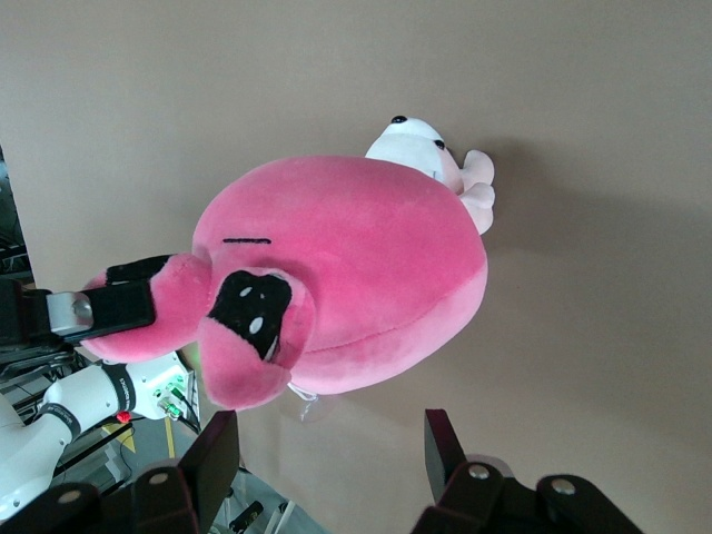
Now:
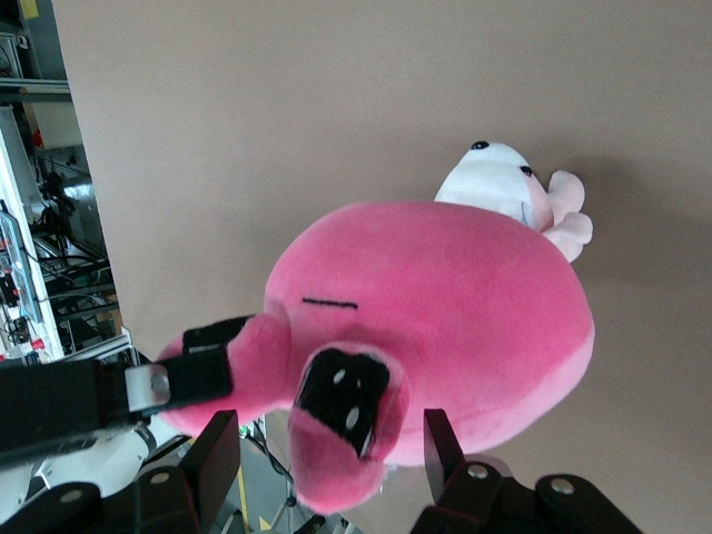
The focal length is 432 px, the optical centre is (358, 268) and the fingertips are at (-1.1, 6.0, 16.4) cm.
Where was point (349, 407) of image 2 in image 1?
[253, 316]
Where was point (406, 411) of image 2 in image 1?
[311, 329]
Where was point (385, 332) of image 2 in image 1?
[293, 261]
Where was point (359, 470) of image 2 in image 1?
[262, 369]
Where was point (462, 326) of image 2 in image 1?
[362, 256]
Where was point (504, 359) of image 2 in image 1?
[400, 285]
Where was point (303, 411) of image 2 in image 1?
[211, 318]
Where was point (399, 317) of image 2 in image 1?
[307, 249]
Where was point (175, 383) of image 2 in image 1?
[98, 310]
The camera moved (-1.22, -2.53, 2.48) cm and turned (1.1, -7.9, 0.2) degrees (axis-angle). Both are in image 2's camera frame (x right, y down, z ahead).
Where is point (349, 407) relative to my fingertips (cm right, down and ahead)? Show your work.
Same point in image 1: (253, 316)
Lens distortion: small
With the camera's turn undone = (253, 316) rotated by (-1.1, 7.9, -0.2) degrees = (314, 323)
Disparity in y = 323 - 407 = -84 px
Pixels from centre = 323 - 268 = 55 px
Depth = (focal length * move down - pixels from centre * move ahead) / disparity = (432 * (-2.53) - 55 * 2.48) / (-84) = (-1092.96 - 136.4) / (-84) = -1229.36 / (-84) = 14.6 cm
Right of the camera = (x - centre x) * depth / focal length = (349 - 358) * 14.6 / 432 = -0.3 cm
Down from the camera = (y - centre y) * depth / focal length = (407 - 268) * 14.6 / 432 = 4.7 cm
Offset = (right, down, depth) - fingertips = (-0.3, 4.7, 14.6) - (-1.1, 6.0, 16.4) = (0.8, -1.3, -1.8) cm
If I closed now, would that point be between the fingertips? maybe
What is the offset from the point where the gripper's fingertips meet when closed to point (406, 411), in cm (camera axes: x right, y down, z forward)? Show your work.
Same point in image 1: (311, 329)
Lens distortion: small
With the camera's turn undone = (311, 329) rotated by (-1.1, 7.9, -0.2) degrees = (371, 337)
Disparity in y = 337 - 411 = -74 px
Pixels from centre = 337 - 268 = 69 px
Depth = (focal length * move down - pixels from centre * move ahead) / disparity = (432 * (-2.53) - 69 * 2.48) / (-74) = (-1092.96 - 171.12) / (-74) = -1264.08 / (-74) = 17.1 cm
Right of the camera = (x - centre x) * depth / focal length = (406 - 358) * 17.1 / 432 = 1.9 cm
Down from the camera = (y - centre y) * depth / focal length = (411 - 268) * 17.1 / 432 = 5.7 cm
Offset = (right, down, depth) - fingertips = (1.9, 5.7, 17.1) - (-1.1, 6.0, 16.4) = (3.0, -0.3, 0.7) cm
If I closed now, would that point be between the fingertips? maybe
